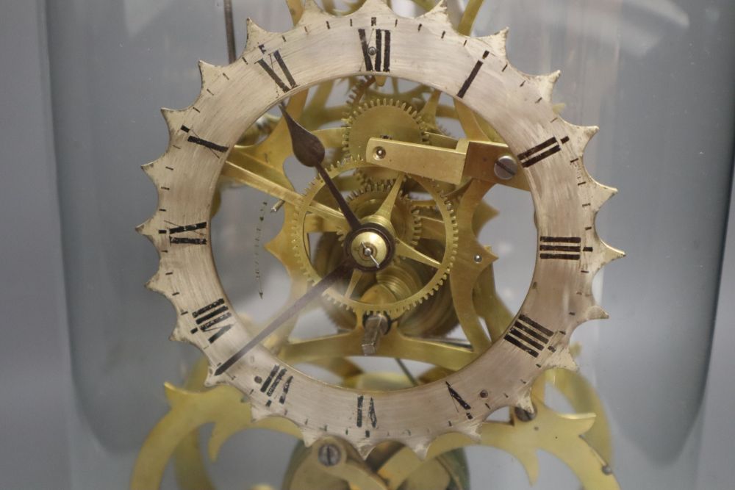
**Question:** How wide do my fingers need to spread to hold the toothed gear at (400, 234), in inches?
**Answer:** 2.0

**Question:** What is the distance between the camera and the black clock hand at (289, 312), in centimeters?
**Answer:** 35.0

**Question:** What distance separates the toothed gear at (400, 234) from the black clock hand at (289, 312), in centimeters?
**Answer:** 4.2

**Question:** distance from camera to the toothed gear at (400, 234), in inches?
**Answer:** 13.7

